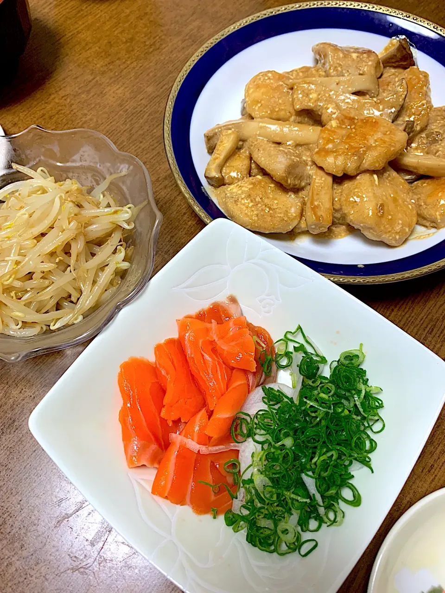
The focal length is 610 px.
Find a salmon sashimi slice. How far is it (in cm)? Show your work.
Location: (142, 413)
Opposite edges: (135, 357), (149, 466)
Apparent size = √((149 − 135)² + (466 − 357)²) = 110 px
Physical size ≈ 7.5 cm
Distance = focal length × physical size ÷ apparent size = 610 × 7.5 ÷ 110 = 41.6 cm
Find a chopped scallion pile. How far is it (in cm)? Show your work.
Location: (305, 448)
Opposite edges: (271, 551), (342, 352)
Apparent size = √((342 − 271)² + (551 − 352)²) = 211 px
Physical size ≈ 14.0 cm
Distance = focal length × physical size ÷ apparent size = 610 × 14.0 ÷ 211 = 40.5 cm
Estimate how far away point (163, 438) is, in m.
0.417
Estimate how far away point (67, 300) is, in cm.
46.8
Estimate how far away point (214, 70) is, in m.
0.594
